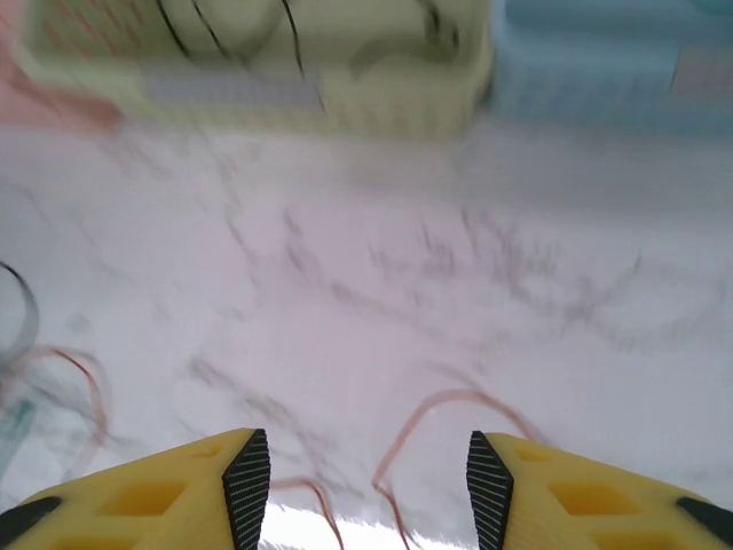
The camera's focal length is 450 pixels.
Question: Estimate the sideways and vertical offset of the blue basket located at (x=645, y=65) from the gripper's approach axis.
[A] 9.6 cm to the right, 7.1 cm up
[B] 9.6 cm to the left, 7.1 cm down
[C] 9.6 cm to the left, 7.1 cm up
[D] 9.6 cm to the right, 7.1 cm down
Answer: [A] 9.6 cm to the right, 7.1 cm up

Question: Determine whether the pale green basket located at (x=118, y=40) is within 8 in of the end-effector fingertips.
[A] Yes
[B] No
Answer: [B] No

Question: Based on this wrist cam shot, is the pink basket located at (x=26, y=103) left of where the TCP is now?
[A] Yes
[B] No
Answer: [A] Yes

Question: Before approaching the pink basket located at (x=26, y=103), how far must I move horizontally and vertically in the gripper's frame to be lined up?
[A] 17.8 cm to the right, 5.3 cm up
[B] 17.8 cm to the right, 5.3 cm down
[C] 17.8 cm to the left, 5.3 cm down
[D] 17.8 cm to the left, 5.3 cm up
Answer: [D] 17.8 cm to the left, 5.3 cm up

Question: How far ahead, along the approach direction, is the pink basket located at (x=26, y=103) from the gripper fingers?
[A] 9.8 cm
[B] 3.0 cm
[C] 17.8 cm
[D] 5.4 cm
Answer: [C] 17.8 cm

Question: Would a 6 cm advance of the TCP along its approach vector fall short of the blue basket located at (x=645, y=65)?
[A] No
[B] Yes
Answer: [B] Yes

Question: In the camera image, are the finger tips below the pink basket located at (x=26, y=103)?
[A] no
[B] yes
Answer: [B] yes

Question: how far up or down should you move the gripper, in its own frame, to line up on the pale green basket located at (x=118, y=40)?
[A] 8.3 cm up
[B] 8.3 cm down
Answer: [A] 8.3 cm up

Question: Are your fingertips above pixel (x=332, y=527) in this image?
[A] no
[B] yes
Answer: [B] yes

